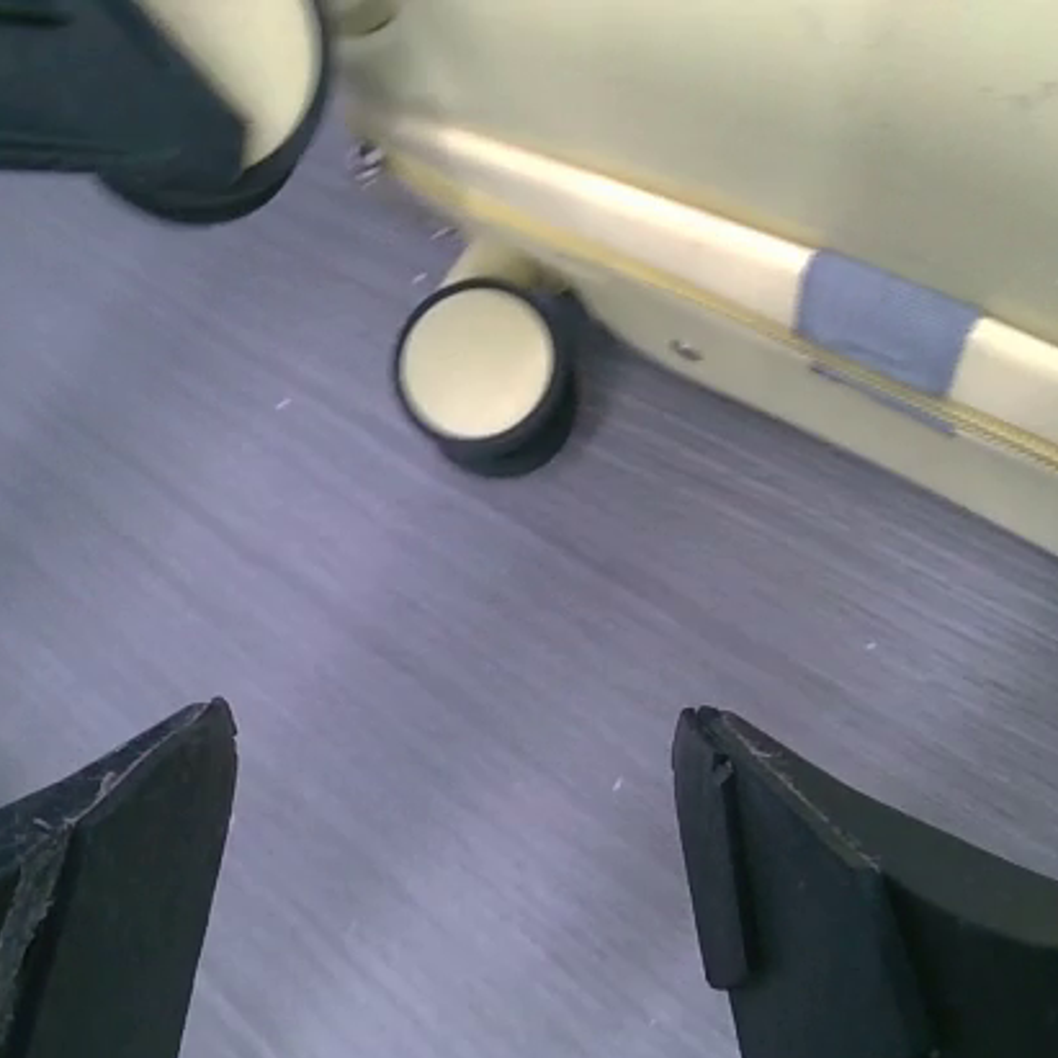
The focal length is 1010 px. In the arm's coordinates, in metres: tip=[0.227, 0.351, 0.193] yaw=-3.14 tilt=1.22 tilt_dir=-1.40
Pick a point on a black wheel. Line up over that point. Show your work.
Black wheel: at (487, 348)
Spot straight below the gripper: (702, 840)
Error right in the picture ≈ -0.047 m
Error up in the picture ≈ 0.147 m
Picture right, in the arm's axes = (cos(yaw), sin(yaw)) = (cos(-3.14), sin(-3.14)) = (-1.000, -0.002)
Picture up, in the arm's axes = (-sin(yaw), cos(yaw)) = (0.002, -1.000)
Move = error right × picture right + error up × picture up = -0.047 × (-1.000, -0.002) + 0.147 × (0.002, -1.000) = (0.047, -0.147) m
Target = tip + move = (0.227, 0.351) + (0.047, -0.147) = (0.274, 0.204) m
Distance to move = √(0.047² + (-0.147)²) = 0.154 m
Lined up already (within 0.02 m)? 0.154 ≥ 0.02, so no
